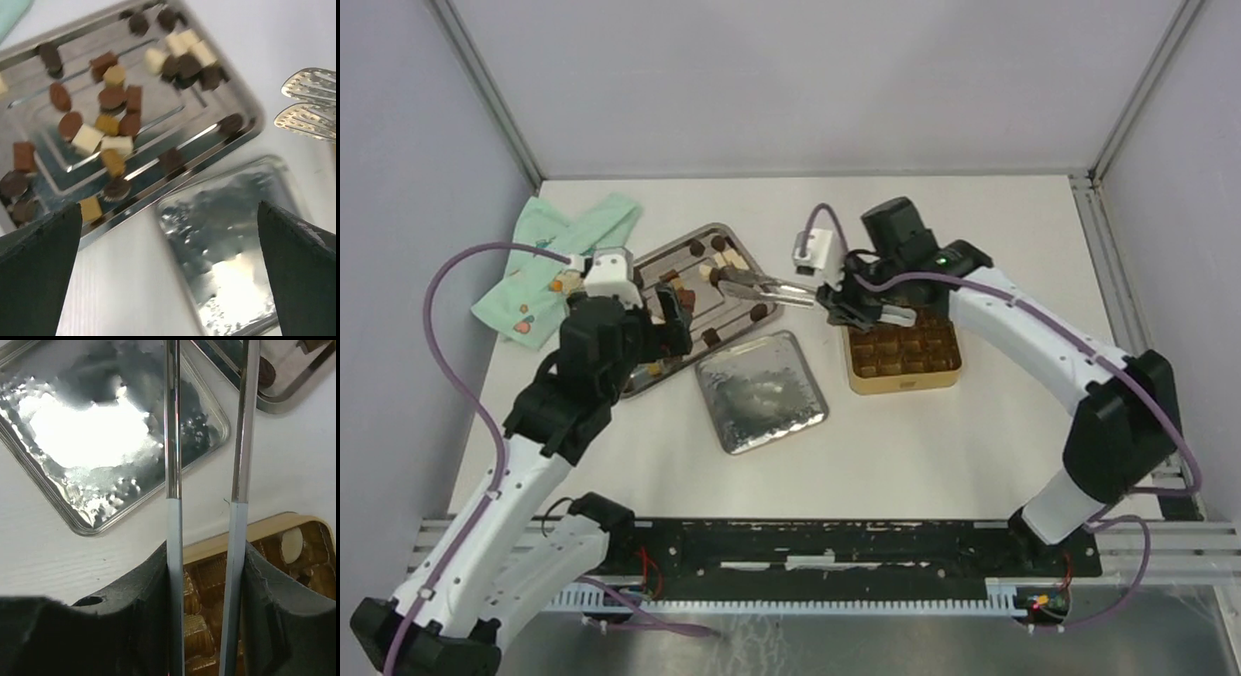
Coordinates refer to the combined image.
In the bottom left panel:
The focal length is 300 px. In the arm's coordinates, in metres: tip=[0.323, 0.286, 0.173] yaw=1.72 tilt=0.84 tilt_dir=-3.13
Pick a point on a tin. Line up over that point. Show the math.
Tin: at (278, 523)
Going straight down, the gripper lands at: (183, 516)
Offset right in the picture ≈ 0.085 m
Offset up in the picture ≈ -0.004 m
Picture right, in the arm's axes = (cos(yaw), sin(yaw)) = (cos(1.72), sin(1.72)) = (-0.149, 0.989)
Picture up, in the arm's axes = (-sin(yaw), cos(yaw)) = (-0.989, -0.149)
Move = offset right · picture right + offset up · picture up = 0.085 · (-0.149, 0.989) + (-0.004) · (-0.989, -0.149) = (-0.009, 0.085) m
Target = tip + move = (0.323, 0.286) + (-0.009, 0.085) = (0.314, 0.371) m
Distance to move = √((-0.009)² + 0.085²) = 0.085 m
Lined up to begin with (within 0.02 m)? 0.085 ≥ 0.02, so no
